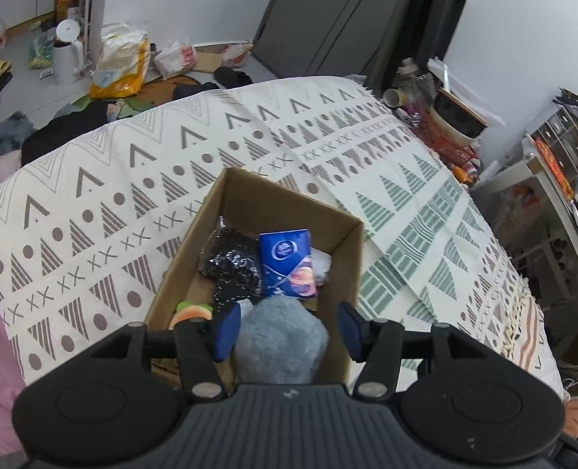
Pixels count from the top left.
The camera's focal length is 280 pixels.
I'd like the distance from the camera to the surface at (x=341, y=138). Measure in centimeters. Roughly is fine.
It's 51 cm away.

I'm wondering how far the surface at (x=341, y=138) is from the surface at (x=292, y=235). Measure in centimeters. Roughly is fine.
Around 30 cm.

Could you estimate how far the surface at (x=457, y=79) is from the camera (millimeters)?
It's 650 mm away.

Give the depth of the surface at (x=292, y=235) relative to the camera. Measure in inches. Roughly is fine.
That's 11 in.

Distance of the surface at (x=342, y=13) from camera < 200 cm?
yes

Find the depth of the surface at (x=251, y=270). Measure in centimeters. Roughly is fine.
The depth is 27 cm.

